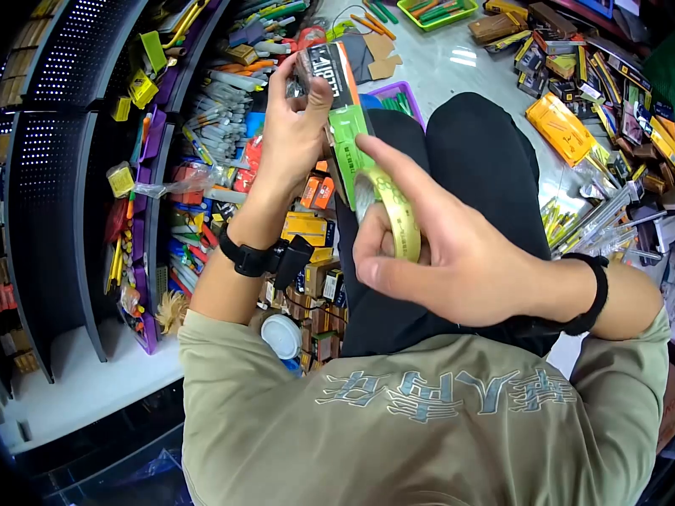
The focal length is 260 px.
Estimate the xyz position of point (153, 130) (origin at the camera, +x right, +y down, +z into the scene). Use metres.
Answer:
(-0.609, -0.393, 0.622)

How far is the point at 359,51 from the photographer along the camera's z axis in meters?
0.80

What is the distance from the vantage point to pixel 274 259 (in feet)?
0.98

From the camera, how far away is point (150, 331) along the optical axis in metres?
0.83

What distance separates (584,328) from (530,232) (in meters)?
0.17

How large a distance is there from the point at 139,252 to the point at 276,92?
919 millimetres

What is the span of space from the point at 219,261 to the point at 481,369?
1.072 ft

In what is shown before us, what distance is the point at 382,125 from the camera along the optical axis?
1.043 ft

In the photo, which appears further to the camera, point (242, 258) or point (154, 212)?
point (154, 212)

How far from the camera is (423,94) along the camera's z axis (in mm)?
763

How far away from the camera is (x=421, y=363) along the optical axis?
300mm

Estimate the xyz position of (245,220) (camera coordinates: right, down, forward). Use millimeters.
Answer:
(-95, -32, 254)

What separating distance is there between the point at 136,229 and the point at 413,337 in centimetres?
95.9

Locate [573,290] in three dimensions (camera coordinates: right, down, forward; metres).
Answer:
(0.167, 0.028, 0.126)

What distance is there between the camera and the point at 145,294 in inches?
31.91

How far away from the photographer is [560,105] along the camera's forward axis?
515mm

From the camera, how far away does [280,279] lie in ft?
1.02

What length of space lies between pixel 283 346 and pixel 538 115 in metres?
1.24

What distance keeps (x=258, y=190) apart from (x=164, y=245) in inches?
44.30
